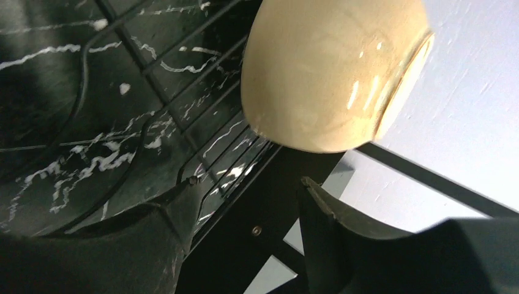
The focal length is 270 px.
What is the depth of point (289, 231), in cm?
18.1
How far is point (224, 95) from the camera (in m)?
0.169
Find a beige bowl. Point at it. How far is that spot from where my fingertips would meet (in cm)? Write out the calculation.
Where the fingertips would meet: pixel (245, 181), depth ≈ 14.9 cm
Beige bowl: pixel (338, 51), depth ≈ 11.6 cm
Forward = object depth − fingertip depth = 11.6 − 14.9 = -3.3 cm
Right of the fingertips ≈ 4.2 cm
Down from the fingertips ≈ -6.1 cm
Straight-line distance = √(forward² + right² + down²) = √((-3.3)² + 4.2² + (-6.1)²) = 8.1 cm
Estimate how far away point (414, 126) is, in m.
0.365
